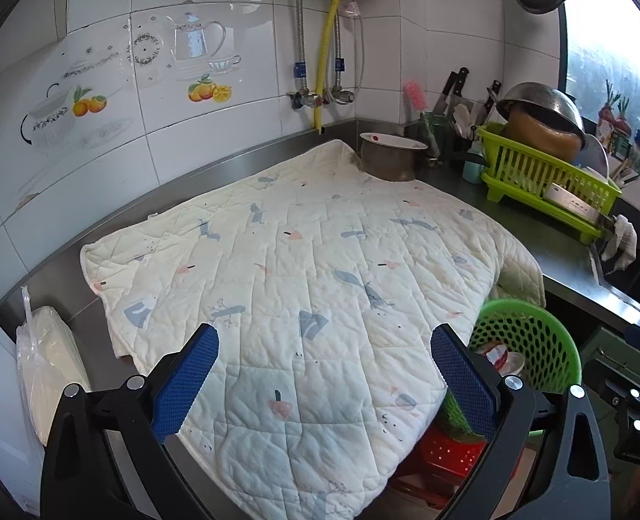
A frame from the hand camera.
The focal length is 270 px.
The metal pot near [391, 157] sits 59.3 cm from the camera.
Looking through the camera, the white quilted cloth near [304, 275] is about 39.0 cm away.
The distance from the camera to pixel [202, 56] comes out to 35.4 cm.
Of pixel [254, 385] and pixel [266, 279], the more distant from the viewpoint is pixel [266, 279].
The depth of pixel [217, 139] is 47.9 cm.
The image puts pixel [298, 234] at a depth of 47.0 cm.
